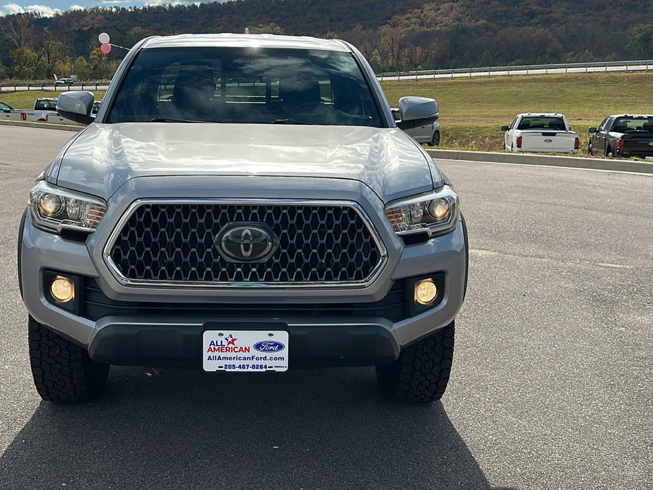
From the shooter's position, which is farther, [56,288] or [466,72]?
[466,72]

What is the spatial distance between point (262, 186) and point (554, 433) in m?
1.79

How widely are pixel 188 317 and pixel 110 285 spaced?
0.33 meters

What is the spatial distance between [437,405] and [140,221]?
71.8 inches

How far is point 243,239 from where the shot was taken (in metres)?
3.24

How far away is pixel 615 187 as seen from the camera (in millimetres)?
14190

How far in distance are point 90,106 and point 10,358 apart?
67.2 inches

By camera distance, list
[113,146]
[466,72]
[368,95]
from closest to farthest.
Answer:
[113,146]
[368,95]
[466,72]

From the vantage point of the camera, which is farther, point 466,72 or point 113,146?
point 466,72

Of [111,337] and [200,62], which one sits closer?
[111,337]

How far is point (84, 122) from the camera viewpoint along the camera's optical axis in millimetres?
5234

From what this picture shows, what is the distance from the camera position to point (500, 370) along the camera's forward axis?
4733 mm

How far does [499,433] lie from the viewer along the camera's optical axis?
385 cm

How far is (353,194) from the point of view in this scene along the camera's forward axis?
3347 mm

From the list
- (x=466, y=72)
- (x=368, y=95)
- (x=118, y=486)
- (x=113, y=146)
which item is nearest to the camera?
(x=118, y=486)

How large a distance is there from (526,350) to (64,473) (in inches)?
117

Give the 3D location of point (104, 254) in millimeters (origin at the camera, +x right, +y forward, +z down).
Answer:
(-882, 3236, 39)

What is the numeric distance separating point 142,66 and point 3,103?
44.8 metres

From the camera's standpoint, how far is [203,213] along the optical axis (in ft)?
10.7

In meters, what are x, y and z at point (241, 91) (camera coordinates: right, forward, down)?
(-0.51, 4.93, -0.92)

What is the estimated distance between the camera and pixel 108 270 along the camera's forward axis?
10.6ft

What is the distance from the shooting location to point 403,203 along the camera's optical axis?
3.45m

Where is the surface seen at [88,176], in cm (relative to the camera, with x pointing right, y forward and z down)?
(-100, 343, -29)
